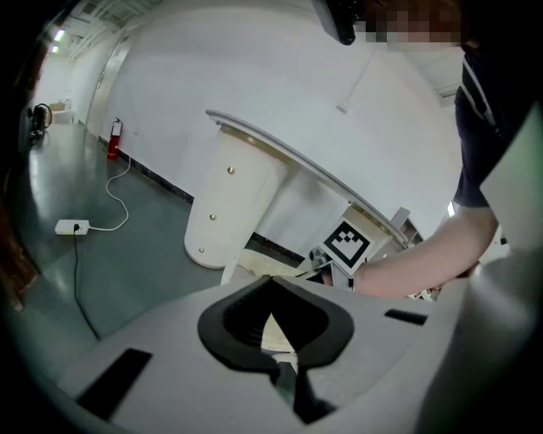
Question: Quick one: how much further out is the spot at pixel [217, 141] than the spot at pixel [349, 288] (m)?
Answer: approx. 0.318 m

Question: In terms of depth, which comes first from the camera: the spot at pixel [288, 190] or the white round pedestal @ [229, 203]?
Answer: the white round pedestal @ [229, 203]

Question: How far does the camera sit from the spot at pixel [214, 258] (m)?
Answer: approx. 0.671 m

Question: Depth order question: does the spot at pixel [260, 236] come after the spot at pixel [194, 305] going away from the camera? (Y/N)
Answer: Y

